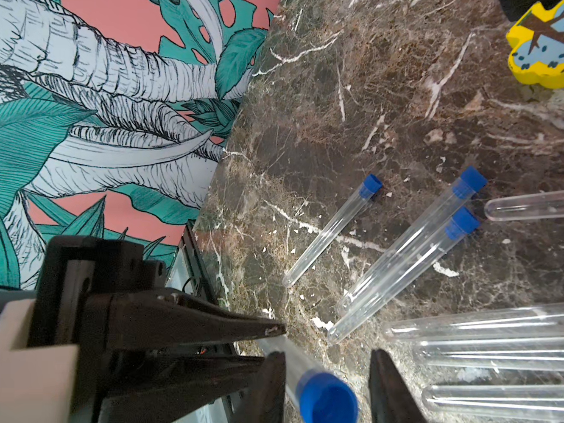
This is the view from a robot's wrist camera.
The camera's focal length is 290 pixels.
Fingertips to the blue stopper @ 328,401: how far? around 1.1 centimeters
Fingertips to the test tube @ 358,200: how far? around 19.7 centimeters
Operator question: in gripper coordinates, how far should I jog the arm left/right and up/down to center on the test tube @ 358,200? right: 3.3 centimeters / down: 3.7 centimeters
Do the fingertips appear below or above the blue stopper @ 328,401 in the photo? above
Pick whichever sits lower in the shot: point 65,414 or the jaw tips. point 65,414
